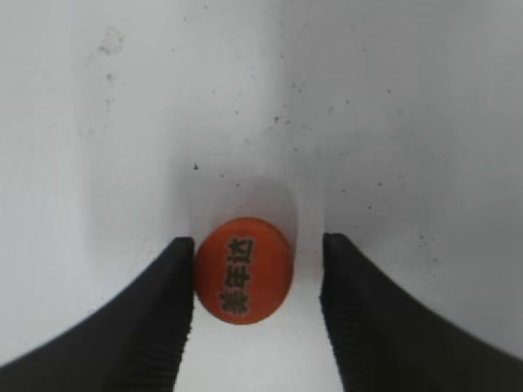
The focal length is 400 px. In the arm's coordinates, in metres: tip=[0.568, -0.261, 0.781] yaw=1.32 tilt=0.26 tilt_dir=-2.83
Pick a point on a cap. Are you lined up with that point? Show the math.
Cap: at (243, 269)
Where the gripper would land: (259, 265)
Offset right in the image ~ -0.002 m
Offset up in the image ~ 0.005 m
Image right, in the arm's axes = (cos(yaw), sin(yaw)) = (cos(1.32), sin(1.32)) = (0.248, 0.969)
Image up, in the arm's axes = (-sin(yaw), cos(yaw)) = (-0.969, 0.248)
Move = offset right * image right + offset up * image up = -0.002 * (0.248, 0.969) + 0.005 * (-0.969, 0.248) = (-0.005, -0.001) m
New position = tip + move = (0.568, -0.261) + (-0.005, -0.001) = (0.563, -0.262) m
Length of the move = sqrt((-0.005)**2 + (-0.001)**2) = 0.005 m
Lined up (within 0.02 m)? 0.005 < 0.02, so yes
